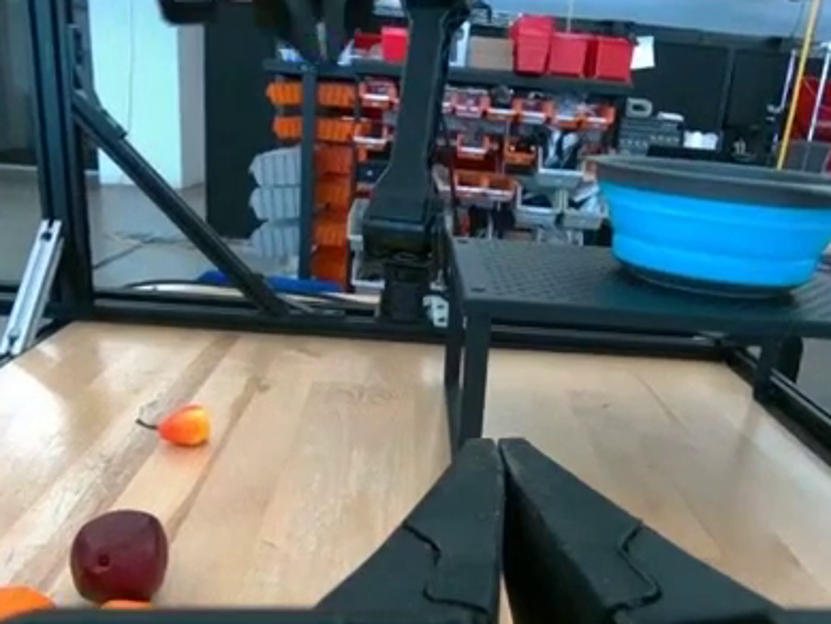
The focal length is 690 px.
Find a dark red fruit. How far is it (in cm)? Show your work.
Pixel: (120, 539)
Edge pixels: (71, 556), (167, 556)
Apparent size = 167 − 71 = 96 px
Actual size ≈ 4.6 cm
Depth = focal length × actual size ÷ apparent size = 690 × 4.6 ÷ 96 = 33.1 cm
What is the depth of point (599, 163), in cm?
51.5
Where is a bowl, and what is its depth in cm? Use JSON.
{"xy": [725, 227], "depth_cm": 47.3}
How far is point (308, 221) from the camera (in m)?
3.274
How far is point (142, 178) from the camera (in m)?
0.759
